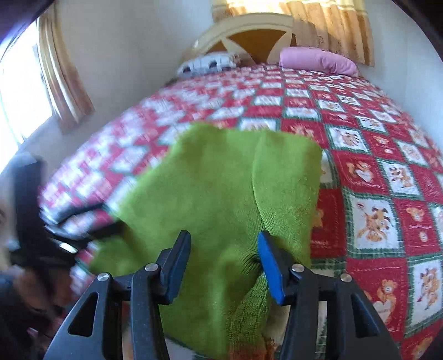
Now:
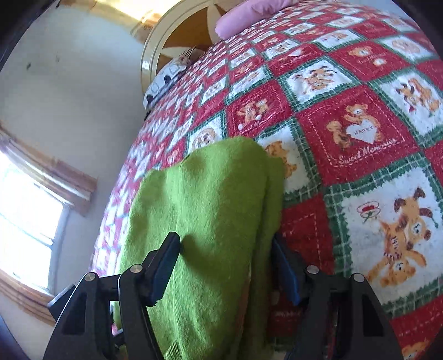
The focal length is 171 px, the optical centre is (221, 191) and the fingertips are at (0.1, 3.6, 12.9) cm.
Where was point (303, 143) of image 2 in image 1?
[333, 163]
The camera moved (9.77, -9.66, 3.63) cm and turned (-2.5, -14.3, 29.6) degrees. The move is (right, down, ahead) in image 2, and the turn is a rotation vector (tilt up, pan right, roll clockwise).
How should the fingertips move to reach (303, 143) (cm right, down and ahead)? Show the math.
In image 1: (333, 163)
Lens distortion: too large to triangulate
Estimated depth ≈ 13.1 cm
Right of the camera ≈ 7.0 cm
Down from the camera ≈ -4.1 cm
From the fingertips = (right, down, depth) − fingertips = (7.0, -4.1, 13.1) − (0.1, 3.6, 12.9) = (6.9, -7.7, 0.2) cm
Is that point where the fingertips would close? no
